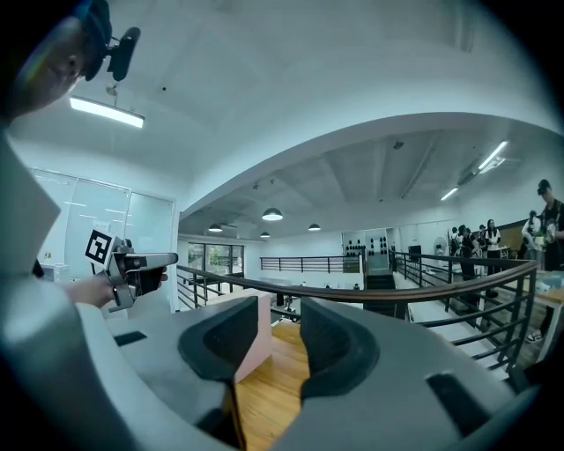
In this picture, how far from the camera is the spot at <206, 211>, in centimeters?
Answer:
542.3 centimeters.
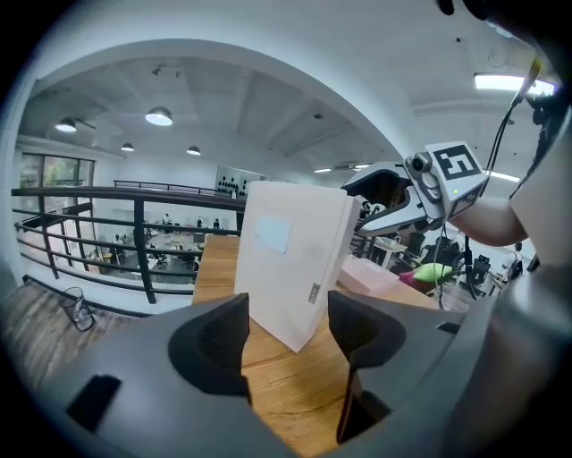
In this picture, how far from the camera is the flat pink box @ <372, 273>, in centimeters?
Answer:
55.1 centimeters.
